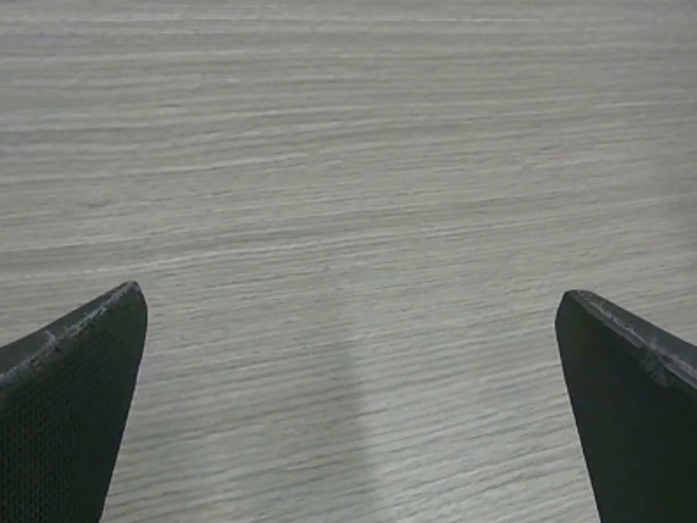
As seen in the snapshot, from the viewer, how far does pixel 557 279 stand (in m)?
0.300

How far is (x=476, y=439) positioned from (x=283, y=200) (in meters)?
0.119

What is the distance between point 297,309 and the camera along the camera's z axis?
0.261 meters

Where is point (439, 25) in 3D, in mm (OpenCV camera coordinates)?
(44, -114, 326)

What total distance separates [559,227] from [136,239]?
18.2 cm

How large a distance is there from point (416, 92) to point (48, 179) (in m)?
0.159

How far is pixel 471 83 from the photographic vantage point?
320mm

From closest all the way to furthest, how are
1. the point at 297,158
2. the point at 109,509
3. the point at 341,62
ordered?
the point at 109,509 < the point at 297,158 < the point at 341,62

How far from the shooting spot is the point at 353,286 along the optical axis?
27.1 cm

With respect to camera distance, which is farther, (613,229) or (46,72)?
(613,229)

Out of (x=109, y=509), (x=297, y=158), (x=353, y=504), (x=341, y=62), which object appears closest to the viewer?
(x=109, y=509)

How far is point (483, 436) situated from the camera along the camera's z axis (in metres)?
0.268

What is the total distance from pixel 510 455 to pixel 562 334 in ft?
0.445

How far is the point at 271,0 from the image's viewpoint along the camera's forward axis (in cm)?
30.1

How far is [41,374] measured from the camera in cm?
10.2

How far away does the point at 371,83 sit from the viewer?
0.994 feet

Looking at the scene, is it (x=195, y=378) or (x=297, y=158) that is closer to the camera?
(x=195, y=378)

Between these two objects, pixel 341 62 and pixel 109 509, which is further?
pixel 341 62

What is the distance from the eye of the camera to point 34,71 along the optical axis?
10.21 inches

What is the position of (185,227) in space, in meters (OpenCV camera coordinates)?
(-0.061, -0.013, 0.259)

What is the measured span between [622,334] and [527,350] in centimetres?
17.5

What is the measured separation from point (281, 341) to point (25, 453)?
159mm

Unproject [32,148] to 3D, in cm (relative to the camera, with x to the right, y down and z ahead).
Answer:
(-11.4, -4.1, 25.1)
